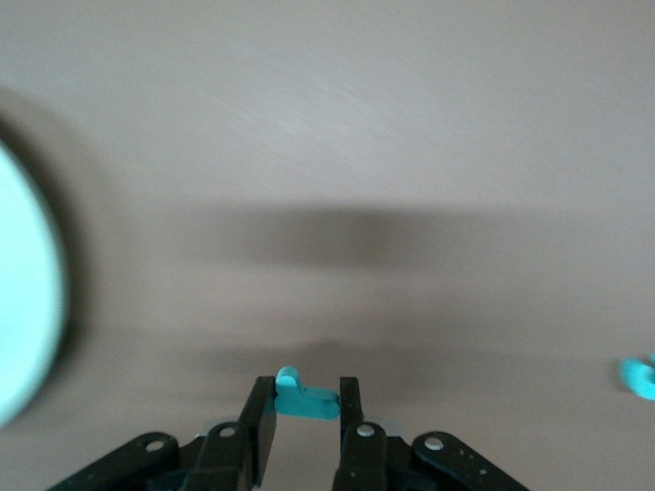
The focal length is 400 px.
Out of the spot at pixel <626, 428> and the spot at pixel <559, 27>, which one is the farther away?
Answer:
It would be the spot at pixel <626, 428>.
Is the spot at pixel <641, 79> less than 0.4 m from the camera? (yes/no)
Answer:
yes
what is distance of the spot at pixel <321, 158> to the camera
Answer:
Somewhere near 0.194 m.
What's the z-distance of the spot at pixel <180, 232> from the camera?
Answer:
0.203 m or so.
Camera distance of the spot at pixel <493, 364>?
Answer:
The spot at pixel <493, 364> sits about 0.208 m away.
What's the spatial distance between the spot at pixel <180, 232> and the spot at pixel <493, 364>?
Answer:
About 0.177 m apart.
So how far away from us is the spot at pixel <363, 307> in this picture?
Answer:
Depth: 0.206 m.
